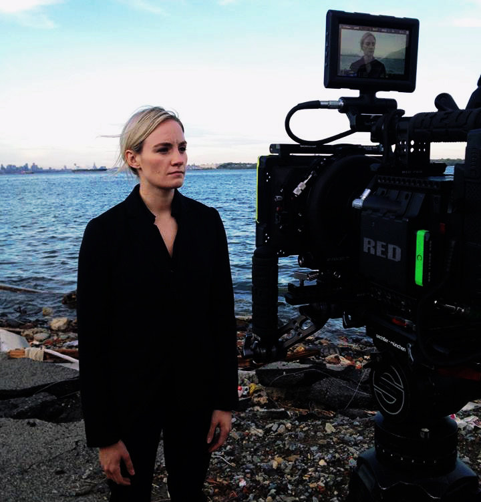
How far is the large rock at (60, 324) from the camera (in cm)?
1051.6
